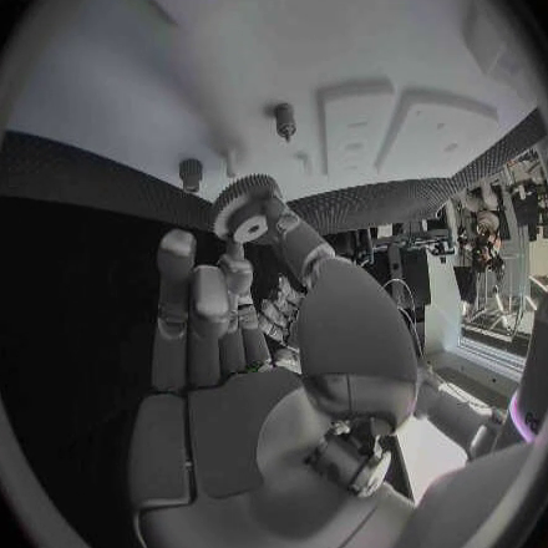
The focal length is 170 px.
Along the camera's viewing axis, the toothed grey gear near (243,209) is 12.0cm out.
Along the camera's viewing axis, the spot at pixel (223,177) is 17.0cm out.
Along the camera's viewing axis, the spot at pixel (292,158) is 15.6cm out.
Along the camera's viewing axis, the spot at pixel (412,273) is 85.7cm out.
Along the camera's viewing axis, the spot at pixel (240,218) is 12.1cm out.
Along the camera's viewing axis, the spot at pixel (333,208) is 33.2cm out.
